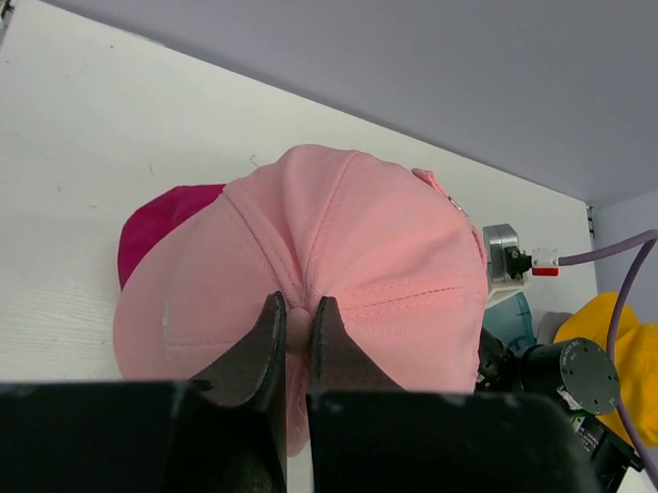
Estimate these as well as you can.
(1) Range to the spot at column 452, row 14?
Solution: 20.8 in, roughly.
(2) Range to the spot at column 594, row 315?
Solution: 24.9 in, roughly.
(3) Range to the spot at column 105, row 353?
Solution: 18.9 in, roughly.
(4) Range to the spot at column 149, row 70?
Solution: 23.3 in, roughly.
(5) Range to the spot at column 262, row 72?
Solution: 25.8 in, roughly.
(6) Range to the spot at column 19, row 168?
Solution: 19.2 in, roughly.
